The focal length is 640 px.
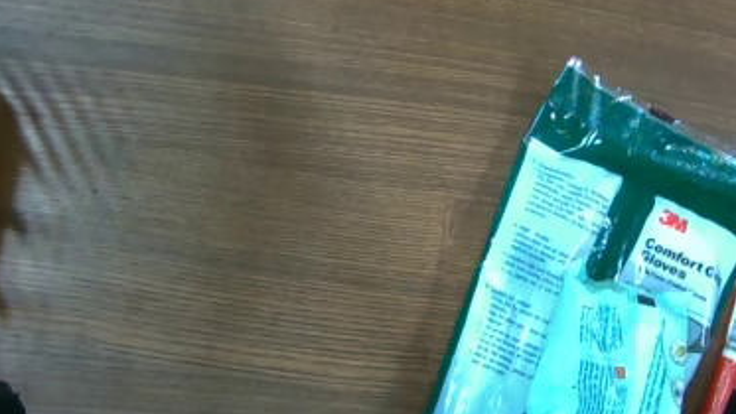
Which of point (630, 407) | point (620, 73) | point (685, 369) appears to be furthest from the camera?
point (620, 73)

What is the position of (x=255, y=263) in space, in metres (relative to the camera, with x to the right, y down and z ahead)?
(-0.054, 0.027, 0.314)

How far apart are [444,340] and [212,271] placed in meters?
0.119

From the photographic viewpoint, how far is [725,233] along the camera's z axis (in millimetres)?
328

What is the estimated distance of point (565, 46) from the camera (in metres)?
0.339

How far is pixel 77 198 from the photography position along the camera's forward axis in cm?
30.7

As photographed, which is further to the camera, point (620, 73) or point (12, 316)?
point (620, 73)

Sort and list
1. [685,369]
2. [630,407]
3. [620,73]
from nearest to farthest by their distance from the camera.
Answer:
[630,407], [685,369], [620,73]

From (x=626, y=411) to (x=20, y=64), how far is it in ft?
1.063

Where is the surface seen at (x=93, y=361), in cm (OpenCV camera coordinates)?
(-12.7, 7.2, 30.3)

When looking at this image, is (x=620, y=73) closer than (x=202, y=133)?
No

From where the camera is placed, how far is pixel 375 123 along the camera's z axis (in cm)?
32.5

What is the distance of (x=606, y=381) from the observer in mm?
285

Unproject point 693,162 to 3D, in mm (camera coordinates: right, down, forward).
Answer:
(171, -23, 327)

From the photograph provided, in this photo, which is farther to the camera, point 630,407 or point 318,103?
point 318,103

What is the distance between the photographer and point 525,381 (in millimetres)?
302

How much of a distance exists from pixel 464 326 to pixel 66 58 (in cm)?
23.0

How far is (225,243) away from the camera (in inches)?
12.32

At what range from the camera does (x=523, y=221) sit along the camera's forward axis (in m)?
0.314

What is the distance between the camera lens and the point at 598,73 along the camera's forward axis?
13.39 inches

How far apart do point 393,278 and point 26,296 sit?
0.563 ft

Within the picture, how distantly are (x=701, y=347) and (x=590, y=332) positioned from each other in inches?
3.15

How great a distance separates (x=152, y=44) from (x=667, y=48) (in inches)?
10.75
